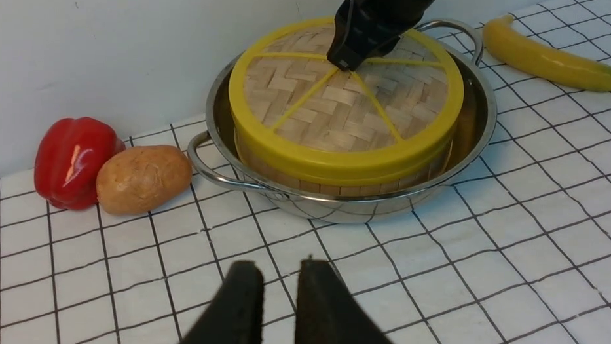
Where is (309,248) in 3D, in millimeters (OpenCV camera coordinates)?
(3, 68, 529)

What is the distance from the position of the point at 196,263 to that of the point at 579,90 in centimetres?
46.8

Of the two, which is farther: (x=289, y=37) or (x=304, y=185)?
(x=289, y=37)

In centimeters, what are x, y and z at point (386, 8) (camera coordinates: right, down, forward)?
(6.1, -12.4, 45.3)

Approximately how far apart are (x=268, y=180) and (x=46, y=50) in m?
0.250

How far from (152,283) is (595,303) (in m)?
0.363

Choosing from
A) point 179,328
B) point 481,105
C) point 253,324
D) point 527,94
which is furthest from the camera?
point 527,94

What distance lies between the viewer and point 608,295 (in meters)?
0.498

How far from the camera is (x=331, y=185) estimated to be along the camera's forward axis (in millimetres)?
503

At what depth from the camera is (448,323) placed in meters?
0.480

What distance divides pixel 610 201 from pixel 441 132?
0.594 feet

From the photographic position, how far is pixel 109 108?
0.618m

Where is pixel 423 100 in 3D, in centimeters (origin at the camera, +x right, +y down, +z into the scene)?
(10.5, -6.4, 53.5)

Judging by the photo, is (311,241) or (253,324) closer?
(253,324)

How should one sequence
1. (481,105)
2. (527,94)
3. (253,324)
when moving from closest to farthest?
(253,324), (481,105), (527,94)

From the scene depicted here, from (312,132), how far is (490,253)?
18.8 cm

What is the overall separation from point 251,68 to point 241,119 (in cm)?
6.8

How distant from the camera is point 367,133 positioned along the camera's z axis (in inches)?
19.76

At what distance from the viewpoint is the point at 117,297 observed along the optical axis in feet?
1.634

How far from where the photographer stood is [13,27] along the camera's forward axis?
0.517 metres

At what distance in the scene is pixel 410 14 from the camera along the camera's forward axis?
1.489ft

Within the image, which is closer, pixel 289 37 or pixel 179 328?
pixel 179 328

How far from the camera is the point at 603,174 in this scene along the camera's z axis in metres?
0.593
